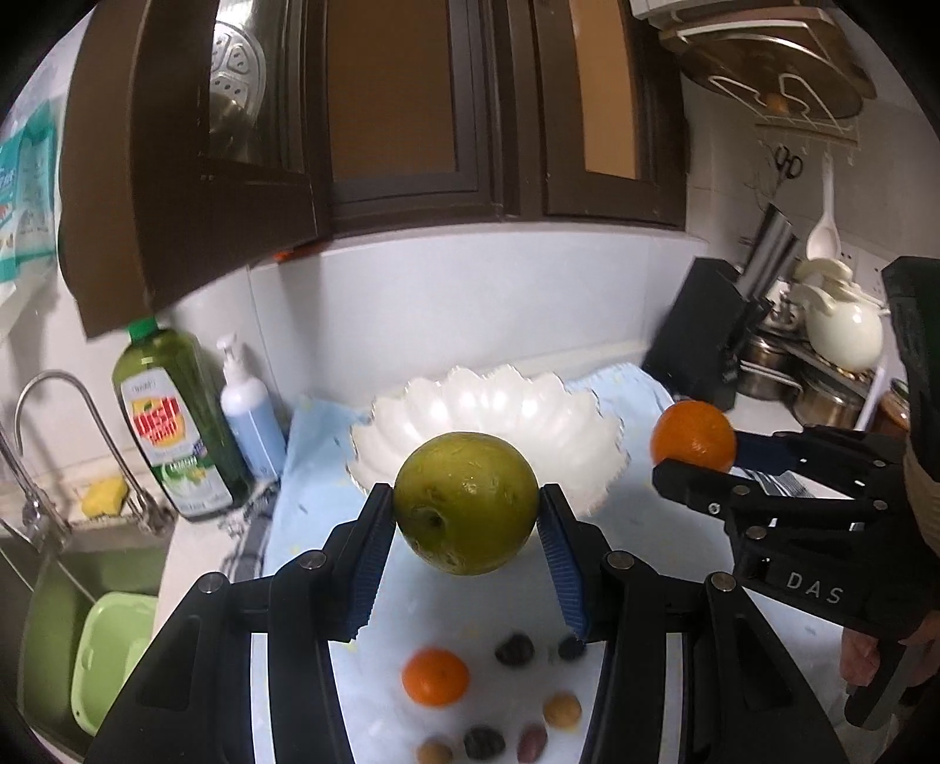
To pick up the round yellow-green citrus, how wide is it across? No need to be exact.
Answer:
Somewhere near 44 mm.
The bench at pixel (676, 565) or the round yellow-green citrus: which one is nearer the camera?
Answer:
Going with the round yellow-green citrus.
